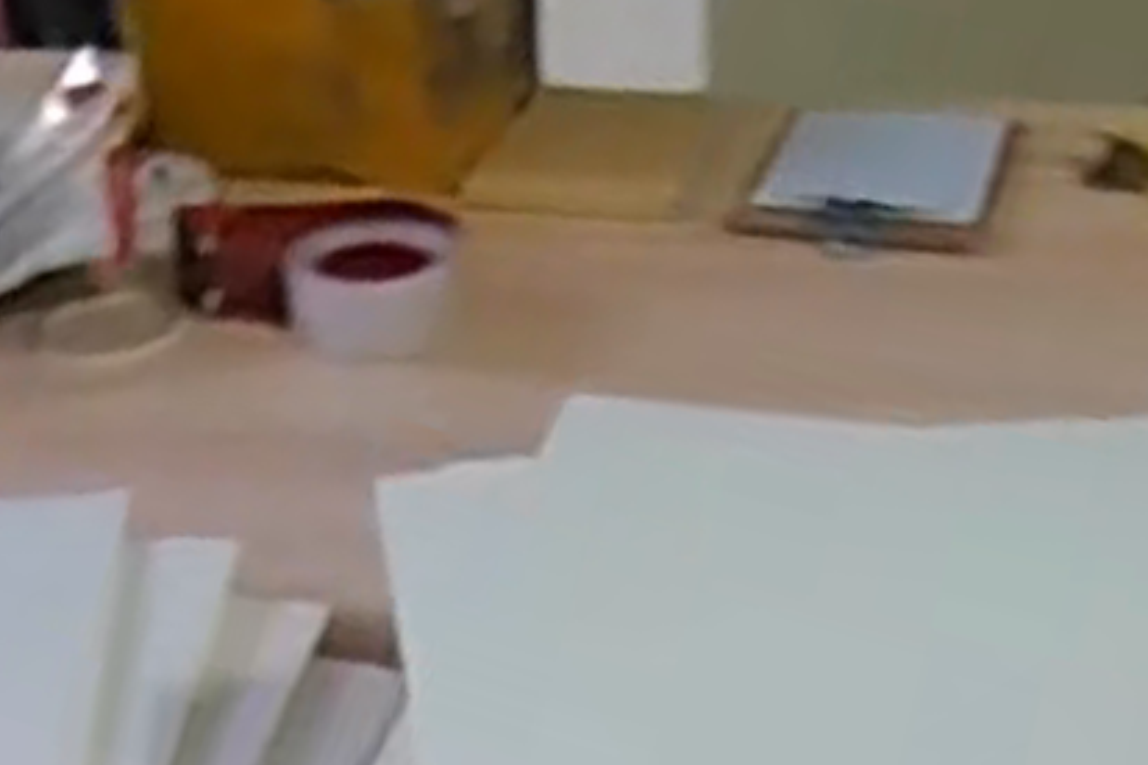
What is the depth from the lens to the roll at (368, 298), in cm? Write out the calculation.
Opposite edges: (283, 282), (452, 282)
Physical size parallel to the image plane ≈ 9.1 cm
Size in the image = 452 - 283 = 169 px
Focal length ≈ 2200 px
Distance from the camera = focal length * physical size / size in the image = 2200 * 9.1 / 169 = 118.5 cm
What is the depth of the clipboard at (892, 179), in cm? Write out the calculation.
Opposite edges: (754, 176), (1002, 185)
Physical size parallel to the image plane ≈ 14.8 cm
Size in the image = sqrt((1002 - 754)^2 + (185 - 176)^2) = 248 px
Distance from the camera = focal length * physical size / size in the image = 2200 * 14.8 / 248 = 131.3 cm
